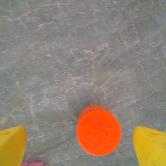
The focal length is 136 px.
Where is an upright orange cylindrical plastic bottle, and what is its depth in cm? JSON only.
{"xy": [99, 131], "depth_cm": 15.1}
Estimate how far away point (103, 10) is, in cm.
28.4
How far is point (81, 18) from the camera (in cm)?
28.4
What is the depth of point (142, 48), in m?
0.272
